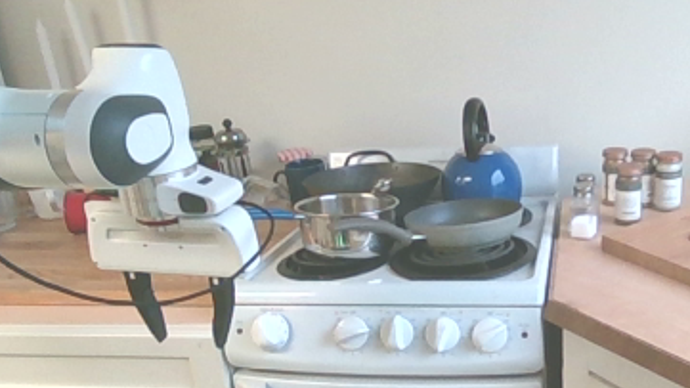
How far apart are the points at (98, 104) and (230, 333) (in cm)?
32.4
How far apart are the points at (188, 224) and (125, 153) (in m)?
0.137
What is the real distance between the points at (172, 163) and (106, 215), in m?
0.120
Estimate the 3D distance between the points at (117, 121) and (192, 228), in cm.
16.9
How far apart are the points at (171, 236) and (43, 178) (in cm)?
16.0
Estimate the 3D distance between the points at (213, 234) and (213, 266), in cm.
3.9
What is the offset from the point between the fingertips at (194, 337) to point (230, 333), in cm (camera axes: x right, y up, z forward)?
4.7, 0.6, -1.0
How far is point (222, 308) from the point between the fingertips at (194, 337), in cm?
7.5
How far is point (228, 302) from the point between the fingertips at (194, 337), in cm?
7.6
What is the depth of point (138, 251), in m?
0.856
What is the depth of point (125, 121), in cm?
68.7
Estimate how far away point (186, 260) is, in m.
0.845
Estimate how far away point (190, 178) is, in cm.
81.2
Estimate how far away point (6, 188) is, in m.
0.730
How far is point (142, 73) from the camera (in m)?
0.739
